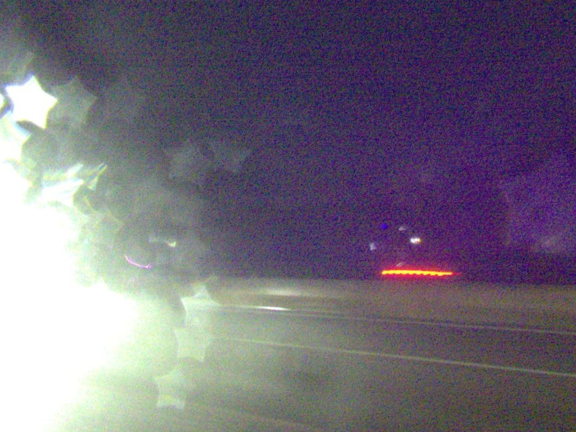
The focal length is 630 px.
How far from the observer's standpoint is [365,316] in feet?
46.2

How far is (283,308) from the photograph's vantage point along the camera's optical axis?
15543 millimetres

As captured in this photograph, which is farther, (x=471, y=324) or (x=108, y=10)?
(x=471, y=324)

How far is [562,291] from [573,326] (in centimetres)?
73

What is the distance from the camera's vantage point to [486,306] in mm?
13006

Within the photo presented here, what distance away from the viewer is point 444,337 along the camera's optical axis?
420 inches

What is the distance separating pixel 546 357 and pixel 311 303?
7158 mm

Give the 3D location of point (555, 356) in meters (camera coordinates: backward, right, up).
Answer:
(-8.79, 3.57, -1.85)

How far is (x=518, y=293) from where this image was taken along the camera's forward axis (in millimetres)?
12734

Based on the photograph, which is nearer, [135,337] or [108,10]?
[108,10]

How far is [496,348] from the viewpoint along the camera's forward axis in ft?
31.3

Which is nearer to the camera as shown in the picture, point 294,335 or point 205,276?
point 294,335

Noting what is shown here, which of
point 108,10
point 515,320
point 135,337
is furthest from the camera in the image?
point 515,320

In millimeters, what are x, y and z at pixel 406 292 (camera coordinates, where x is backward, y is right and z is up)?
(-14034, 2556, -1640)

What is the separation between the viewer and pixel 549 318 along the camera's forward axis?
12.2m

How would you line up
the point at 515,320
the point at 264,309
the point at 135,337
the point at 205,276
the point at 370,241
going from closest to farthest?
the point at 135,337 < the point at 515,320 < the point at 264,309 < the point at 205,276 < the point at 370,241

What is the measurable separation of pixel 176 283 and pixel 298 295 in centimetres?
429

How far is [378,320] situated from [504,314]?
2.42 metres

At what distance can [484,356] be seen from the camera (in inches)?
348

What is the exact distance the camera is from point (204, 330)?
11762mm

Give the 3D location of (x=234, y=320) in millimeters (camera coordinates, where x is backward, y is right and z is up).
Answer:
(-13425, -1164, -2198)

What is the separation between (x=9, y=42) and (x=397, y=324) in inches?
503

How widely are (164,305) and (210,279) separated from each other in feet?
5.42
